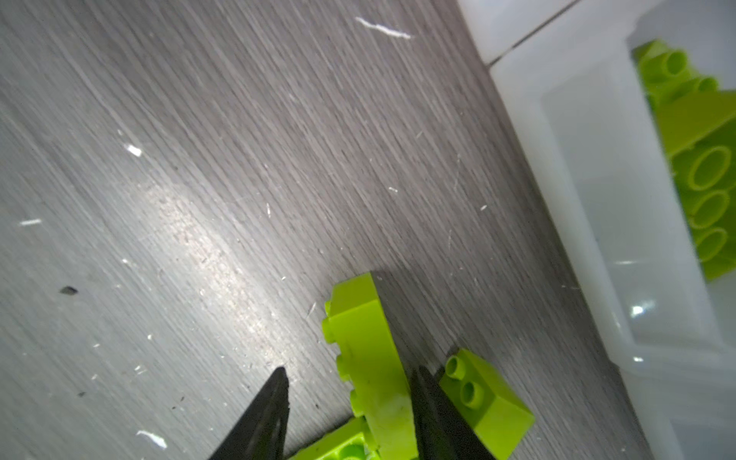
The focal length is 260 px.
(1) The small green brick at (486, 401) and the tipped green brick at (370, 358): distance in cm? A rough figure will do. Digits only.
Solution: 5
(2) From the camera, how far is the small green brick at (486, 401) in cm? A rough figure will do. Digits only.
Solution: 10
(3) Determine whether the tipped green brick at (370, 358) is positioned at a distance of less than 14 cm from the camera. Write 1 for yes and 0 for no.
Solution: 1
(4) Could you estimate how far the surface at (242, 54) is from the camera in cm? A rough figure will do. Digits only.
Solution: 11
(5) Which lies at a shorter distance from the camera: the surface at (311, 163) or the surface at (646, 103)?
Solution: surface at (646, 103)
